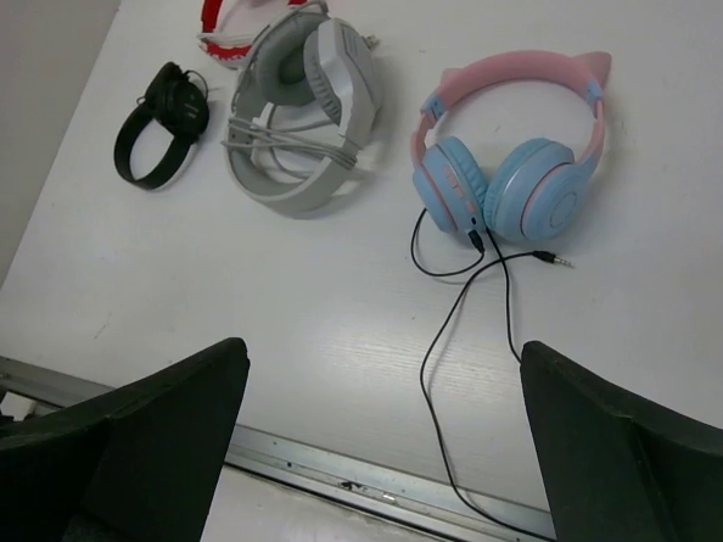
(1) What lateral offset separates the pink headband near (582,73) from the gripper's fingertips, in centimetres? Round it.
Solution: right 17 centimetres
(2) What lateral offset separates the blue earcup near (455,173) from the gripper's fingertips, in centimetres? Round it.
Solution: right 5 centimetres
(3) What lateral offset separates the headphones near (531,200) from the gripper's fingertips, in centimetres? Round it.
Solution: right 11 centimetres
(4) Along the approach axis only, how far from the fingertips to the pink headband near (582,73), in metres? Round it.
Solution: approximately 0.35 metres
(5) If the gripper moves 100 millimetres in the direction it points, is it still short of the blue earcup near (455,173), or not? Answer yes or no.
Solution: yes
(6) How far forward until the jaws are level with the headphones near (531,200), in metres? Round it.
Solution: approximately 0.21 metres
